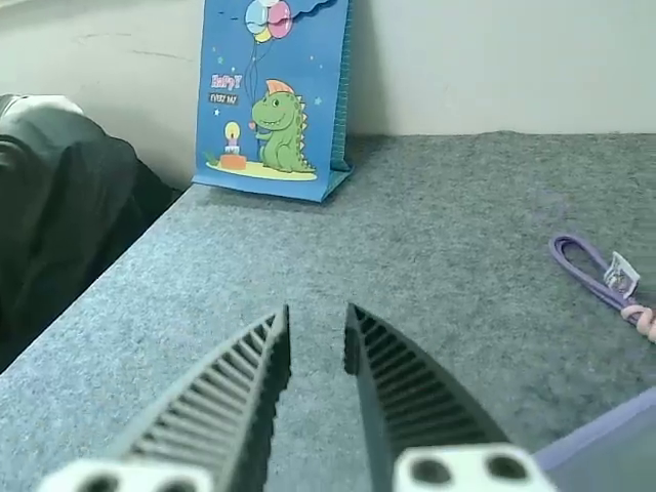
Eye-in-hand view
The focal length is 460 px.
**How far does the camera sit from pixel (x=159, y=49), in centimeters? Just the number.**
62.2

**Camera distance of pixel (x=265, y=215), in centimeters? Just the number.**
51.5

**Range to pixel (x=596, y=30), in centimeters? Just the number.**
42.4

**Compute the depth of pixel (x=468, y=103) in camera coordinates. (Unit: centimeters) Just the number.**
51.8

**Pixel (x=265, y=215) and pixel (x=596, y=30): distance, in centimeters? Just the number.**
36.5

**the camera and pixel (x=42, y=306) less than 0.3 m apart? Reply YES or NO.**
NO

